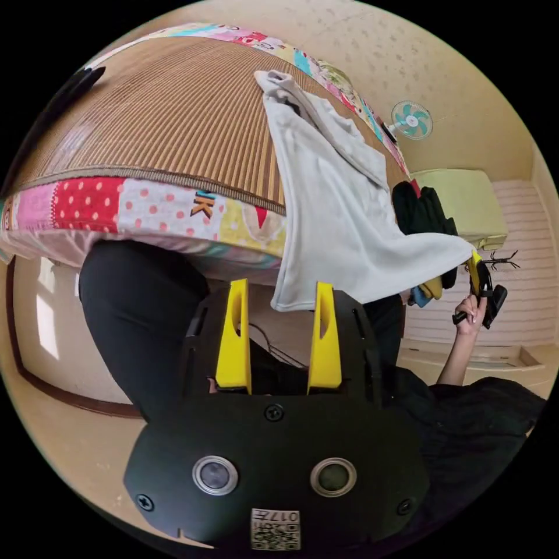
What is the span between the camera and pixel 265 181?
19.5cm

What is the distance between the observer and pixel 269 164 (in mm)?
200

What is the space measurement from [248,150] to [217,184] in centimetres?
7.9

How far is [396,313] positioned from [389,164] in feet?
2.57

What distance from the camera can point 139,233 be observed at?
5.54 inches

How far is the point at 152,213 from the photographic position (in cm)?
13.6

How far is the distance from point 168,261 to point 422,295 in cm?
106.8

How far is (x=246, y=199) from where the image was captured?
0.612 feet

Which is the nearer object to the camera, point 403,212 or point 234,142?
point 234,142

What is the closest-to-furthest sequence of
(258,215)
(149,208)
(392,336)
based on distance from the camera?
(149,208) < (258,215) < (392,336)

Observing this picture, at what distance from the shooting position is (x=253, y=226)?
0.20 meters

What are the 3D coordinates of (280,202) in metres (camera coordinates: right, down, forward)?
(-0.002, -0.112, 0.209)

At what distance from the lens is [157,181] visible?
0.12 metres

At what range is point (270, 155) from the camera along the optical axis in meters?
0.20

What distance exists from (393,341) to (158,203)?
0.64 metres

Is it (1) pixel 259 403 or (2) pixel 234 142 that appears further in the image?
(2) pixel 234 142

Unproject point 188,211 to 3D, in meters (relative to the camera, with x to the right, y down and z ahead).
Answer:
(-0.103, -0.080, 0.154)

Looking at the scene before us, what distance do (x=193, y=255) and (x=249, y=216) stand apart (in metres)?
0.09

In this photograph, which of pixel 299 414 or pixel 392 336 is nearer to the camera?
pixel 299 414

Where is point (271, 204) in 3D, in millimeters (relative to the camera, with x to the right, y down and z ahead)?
(-14, -108, 206)

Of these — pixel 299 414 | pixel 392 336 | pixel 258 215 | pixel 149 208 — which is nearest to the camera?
pixel 299 414

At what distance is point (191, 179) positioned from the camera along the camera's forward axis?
143mm

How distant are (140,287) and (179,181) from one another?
4.68 inches
